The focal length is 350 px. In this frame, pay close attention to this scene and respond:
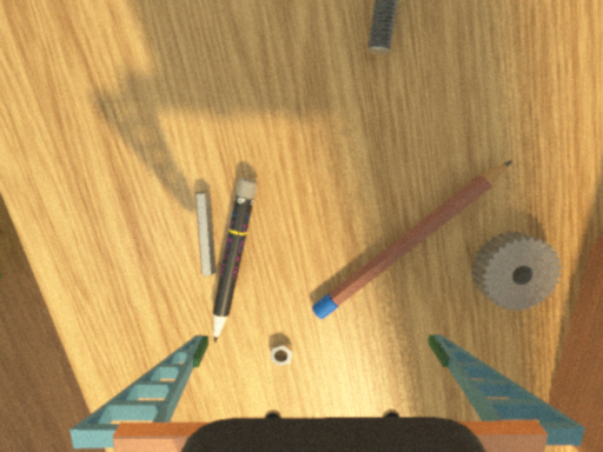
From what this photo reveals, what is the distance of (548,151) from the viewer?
19.4cm

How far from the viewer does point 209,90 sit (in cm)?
18.7

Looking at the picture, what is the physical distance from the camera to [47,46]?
18.2 centimetres

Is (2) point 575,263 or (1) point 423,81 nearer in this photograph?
(1) point 423,81

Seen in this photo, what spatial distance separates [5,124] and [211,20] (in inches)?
5.02

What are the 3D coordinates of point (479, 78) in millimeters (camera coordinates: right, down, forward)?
(96, -79, 185)

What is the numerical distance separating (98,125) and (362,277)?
0.171 m

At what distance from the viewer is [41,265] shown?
0.209 meters

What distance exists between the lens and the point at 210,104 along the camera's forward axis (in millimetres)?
188

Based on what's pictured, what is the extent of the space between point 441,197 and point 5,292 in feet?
4.902

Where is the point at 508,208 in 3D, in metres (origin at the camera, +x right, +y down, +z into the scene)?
(0.121, -0.010, 0.202)

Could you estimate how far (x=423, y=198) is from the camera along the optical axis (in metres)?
0.200

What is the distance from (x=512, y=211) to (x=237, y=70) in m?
0.175

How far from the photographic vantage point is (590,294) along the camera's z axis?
0.675 ft

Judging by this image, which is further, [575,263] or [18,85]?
[575,263]

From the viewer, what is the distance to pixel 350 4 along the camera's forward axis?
0.177 metres
